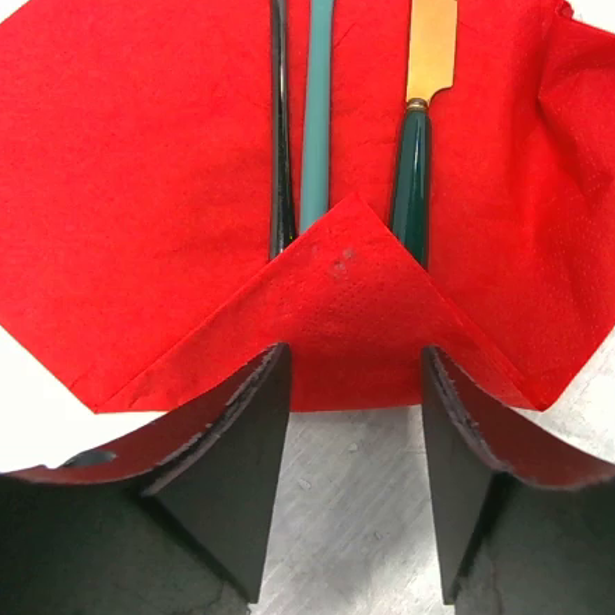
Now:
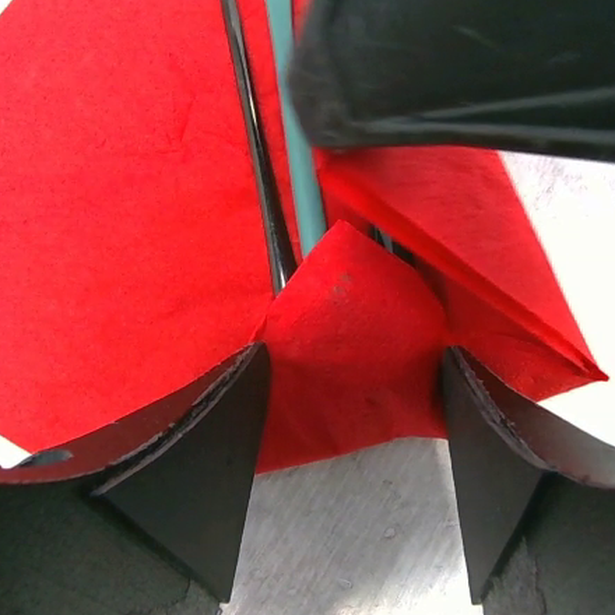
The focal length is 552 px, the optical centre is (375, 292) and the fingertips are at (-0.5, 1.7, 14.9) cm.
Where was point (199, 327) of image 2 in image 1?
[196, 268]
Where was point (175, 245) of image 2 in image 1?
[188, 192]
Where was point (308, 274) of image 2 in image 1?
[310, 243]
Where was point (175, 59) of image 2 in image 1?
[220, 22]
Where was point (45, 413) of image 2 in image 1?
[49, 320]
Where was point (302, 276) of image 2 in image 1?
[304, 244]
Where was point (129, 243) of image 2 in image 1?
[147, 184]
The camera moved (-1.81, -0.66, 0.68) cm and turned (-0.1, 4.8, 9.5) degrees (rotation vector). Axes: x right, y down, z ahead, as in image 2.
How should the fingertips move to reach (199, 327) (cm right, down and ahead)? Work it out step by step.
In image 1: (196, 268)
Lens distortion: small
Corrected for the turn = (196, 268) rotated by (0.1, -4.8, -9.5) degrees = (142, 301)
Shift in x = 142 − 199 = -57 px
Pixels from centre = 142 − 375 = -233 px
Depth = (focal length × move right − pixels from centre × move ahead) / shift = (552 × (-1.81) − (-233) × 0.68) / (-57) = (-999.12 − (-158.44)) / (-57) = -840.68 / (-57) = 14.7 cm
Right of the camera = (x − centre x) × depth / focal length = (199 − 375) × 14.7 / 552 = -4.7 cm
Down from the camera = (y − centre y) × depth / focal length = (327 − 292) × 14.7 / 552 = 0.9 cm
Offset = (right, down, depth) − fingertips = (-4.7, 0.9, 14.7) − (-0.5, 1.7, 14.9) = (-4.2, -0.8, -0.2) cm
Would closing now pinch that exact spot? maybe
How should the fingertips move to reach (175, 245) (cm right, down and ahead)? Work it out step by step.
In image 1: (188, 192)
Lens distortion: small
Corrected for the turn = (188, 192) rotated by (0.1, -4.8, -9.5) degrees = (120, 225)
Shift in x = 120 − 175 = -55 px
Pixels from centre = 120 − 375 = -255 px
Depth = (focal length × move right − pixels from centre × move ahead) / shift = (552 × (-1.81) − (-255) × 0.68) / (-55) = (-999.12 − (-173.4)) / (-55) = -825.72 / (-55) = 15.0 cm
Right of the camera = (x − centre x) × depth / focal length = (175 − 375) × 15.0 / 552 = -5.4 cm
Down from the camera = (y − centre y) × depth / focal length = (245 − 292) × 15.0 / 552 = -1.3 cm
Offset = (right, down, depth) − fingertips = (-5.4, -1.3, 15.0) − (-0.5, 1.7, 14.9) = (-4.9, -3.0, 0.1) cm
Would closing now pinch that exact spot? no
